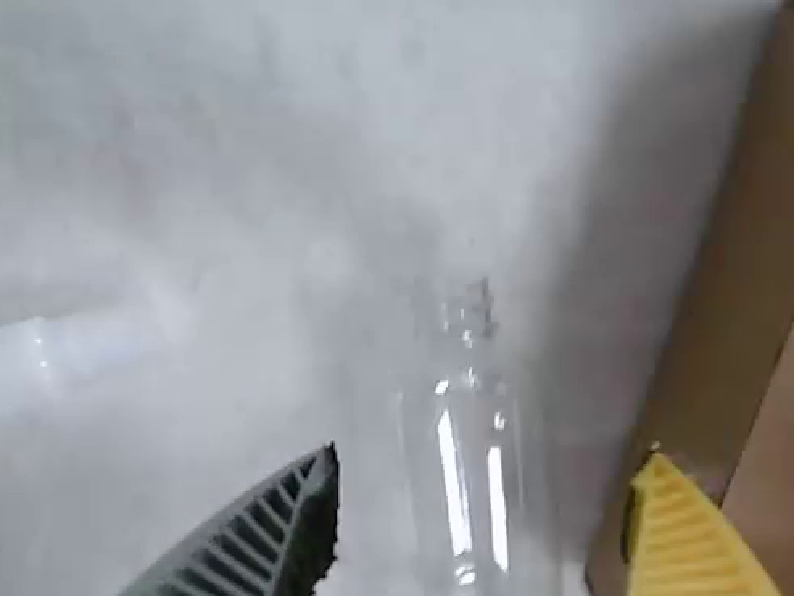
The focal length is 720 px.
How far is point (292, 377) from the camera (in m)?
0.20
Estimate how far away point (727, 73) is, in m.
0.18
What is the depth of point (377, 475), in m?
0.21
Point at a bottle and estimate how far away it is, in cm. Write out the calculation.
Position in the image: (487, 572)
Edge pixels: (412, 513), (534, 504)
Size in pixels = sqrt((534 - 412)^2 + (513 - 504)^2) = 122 px
Real size ≈ 3.6 cm
Depth = focal length * real size / size in pixels = 720 * 3.6 / 122 = 21.2 cm
